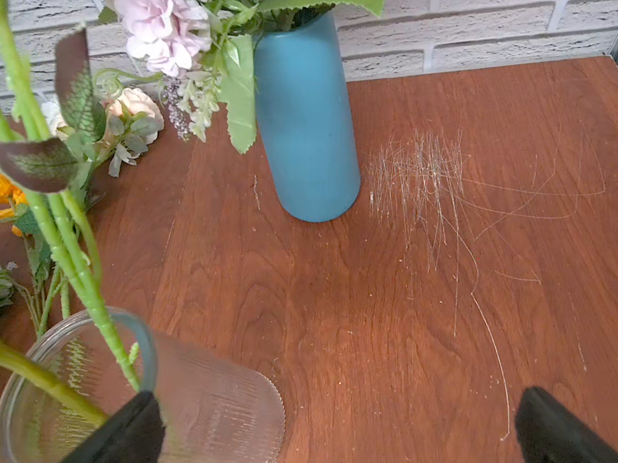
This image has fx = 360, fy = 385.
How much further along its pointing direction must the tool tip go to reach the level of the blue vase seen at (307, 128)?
approximately 23.7cm
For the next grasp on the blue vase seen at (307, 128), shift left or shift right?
left
